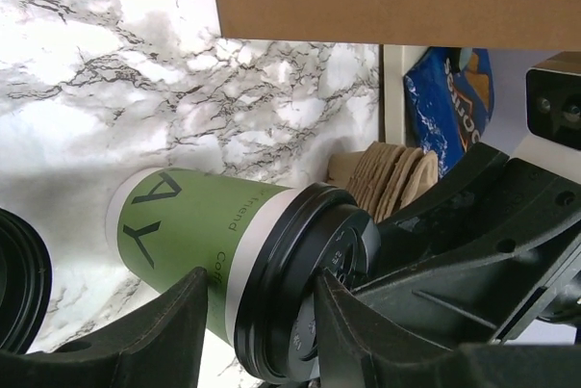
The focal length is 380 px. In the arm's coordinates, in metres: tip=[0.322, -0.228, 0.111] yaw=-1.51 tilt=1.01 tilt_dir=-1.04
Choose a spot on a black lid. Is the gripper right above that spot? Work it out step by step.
Black lid: at (7, 255)
Where the gripper would land: (259, 276)
Gap right in the image ~ -0.056 m
Gap up in the image ~ 0.008 m
Image right, in the arm's axes = (cos(yaw), sin(yaw)) = (cos(-1.51), sin(-1.51)) = (0.061, -0.998)
Image up, in the arm's axes = (-sin(yaw), cos(yaw)) = (0.998, 0.061)
Move = gap right * image right + gap up * image up = -0.056 * (0.061, -0.998) + 0.008 * (0.998, 0.061) = (0.005, 0.056) m
Target = tip + move = (0.322, -0.228) + (0.005, 0.056) = (0.327, -0.172) m
Length of the move = sqrt(0.005**2 + 0.056**2) = 0.056 m
Lined up (within 0.02 m)? 0.056 >= 0.02, so no
